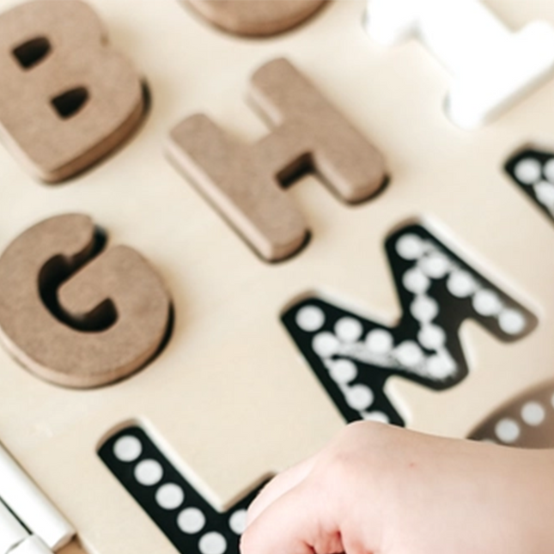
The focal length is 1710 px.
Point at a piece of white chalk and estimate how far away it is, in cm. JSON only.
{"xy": [9, 480], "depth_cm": 42.3}
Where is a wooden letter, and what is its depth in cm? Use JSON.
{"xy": [276, 161], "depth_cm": 45.8}
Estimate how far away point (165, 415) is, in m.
0.43
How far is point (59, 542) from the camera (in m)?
0.42
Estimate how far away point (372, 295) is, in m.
0.45
